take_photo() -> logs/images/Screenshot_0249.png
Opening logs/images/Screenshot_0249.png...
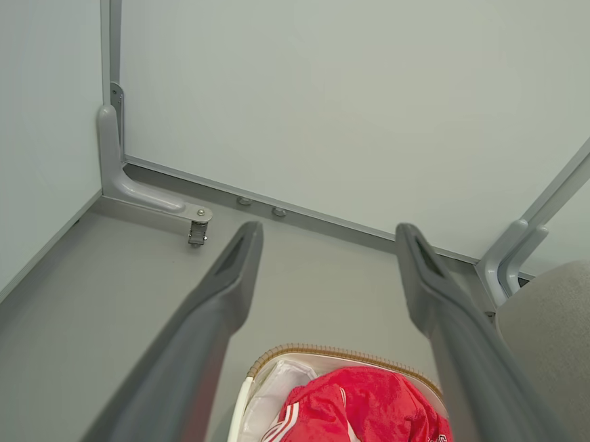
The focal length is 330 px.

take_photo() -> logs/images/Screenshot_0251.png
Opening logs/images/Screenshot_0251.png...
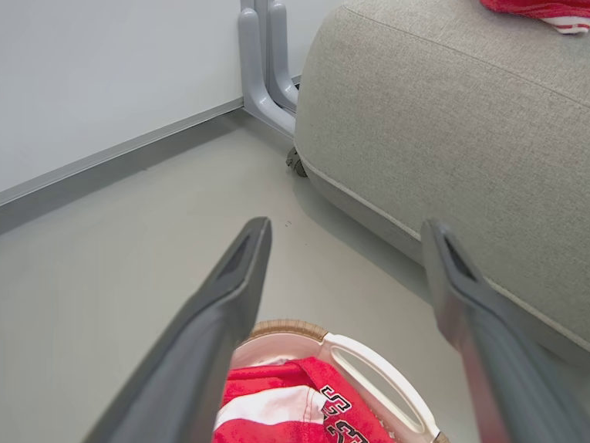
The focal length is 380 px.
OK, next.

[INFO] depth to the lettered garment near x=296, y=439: 0.293 meters.
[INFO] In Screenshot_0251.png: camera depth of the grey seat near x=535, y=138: 0.332 meters.
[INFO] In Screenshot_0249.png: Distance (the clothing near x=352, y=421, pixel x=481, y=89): 0.671 meters.
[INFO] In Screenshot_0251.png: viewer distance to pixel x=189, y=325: 0.081 meters.
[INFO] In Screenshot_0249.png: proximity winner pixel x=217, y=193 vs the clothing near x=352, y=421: The clothing near x=352, y=421.
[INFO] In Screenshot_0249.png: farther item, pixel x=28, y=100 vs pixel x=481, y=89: Pixel x=481, y=89.
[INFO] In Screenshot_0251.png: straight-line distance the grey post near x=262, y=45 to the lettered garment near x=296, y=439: 0.711 meters.
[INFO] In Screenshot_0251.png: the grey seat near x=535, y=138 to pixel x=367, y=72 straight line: 0.200 meters.
